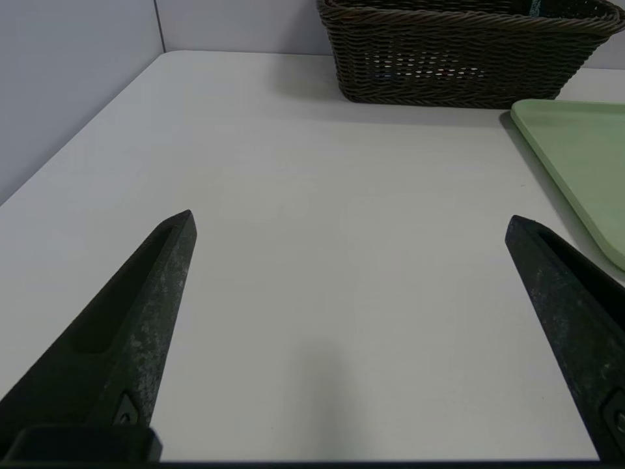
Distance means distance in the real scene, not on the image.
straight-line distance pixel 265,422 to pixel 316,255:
4.5 inches
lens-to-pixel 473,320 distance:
9.2 inches
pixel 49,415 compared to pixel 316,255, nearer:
pixel 49,415
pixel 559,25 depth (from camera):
14.5 inches
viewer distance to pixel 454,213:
12.2 inches
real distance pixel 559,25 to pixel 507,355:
12.4 inches
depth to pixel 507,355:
8.5 inches
